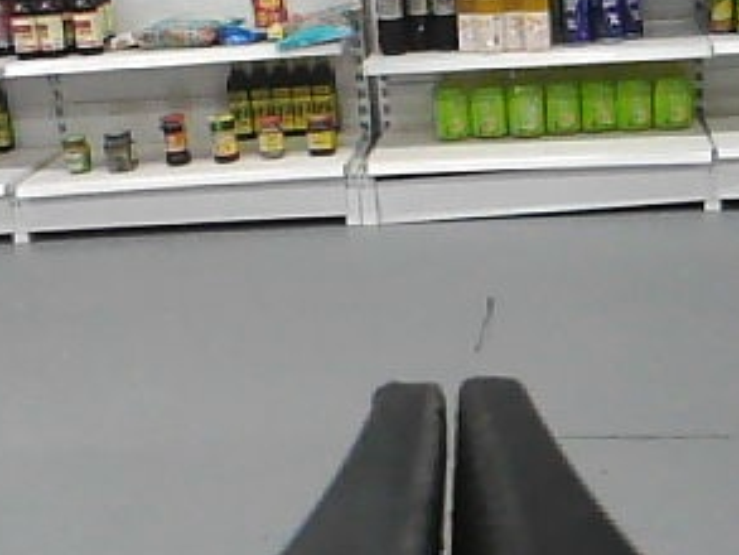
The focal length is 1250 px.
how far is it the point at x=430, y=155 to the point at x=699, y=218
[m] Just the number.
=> 0.71
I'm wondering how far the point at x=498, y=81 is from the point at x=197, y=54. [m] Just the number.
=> 0.78
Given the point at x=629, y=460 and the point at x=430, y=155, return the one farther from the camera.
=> point at x=430, y=155
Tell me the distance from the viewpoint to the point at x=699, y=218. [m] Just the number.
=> 3.01
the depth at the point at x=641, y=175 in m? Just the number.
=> 3.05
